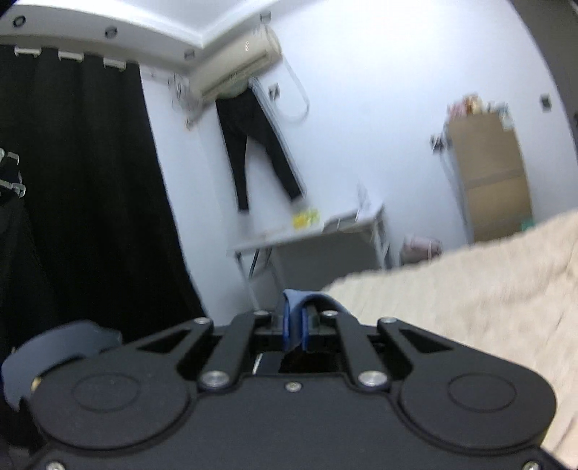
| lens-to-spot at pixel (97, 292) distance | 1.16 m |
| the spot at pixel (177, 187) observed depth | 1.85 m |
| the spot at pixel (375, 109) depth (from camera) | 1.49 m |
